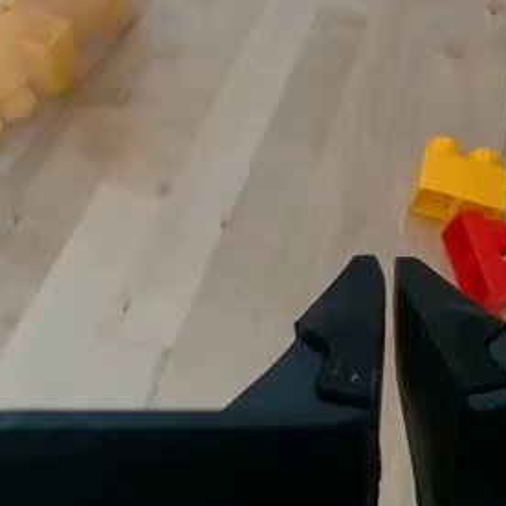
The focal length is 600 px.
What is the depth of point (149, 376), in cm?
35.5
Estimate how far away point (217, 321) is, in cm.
37.8
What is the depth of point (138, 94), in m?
0.48
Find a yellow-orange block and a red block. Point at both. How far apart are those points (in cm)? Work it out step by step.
Yellow-orange block: pixel (464, 182), depth ≈ 42.4 cm
Red block: pixel (494, 281), depth ≈ 38.2 cm
Gap in the image plane ≈ 6.5 cm
Depth gap = 42.4 - 38.2 = 4.2 cm
Total distance = sqrt(gap in the image plane^2 + depth gap^2) = sqrt(6.5^2 + 4.2^2) = 7.7 cm
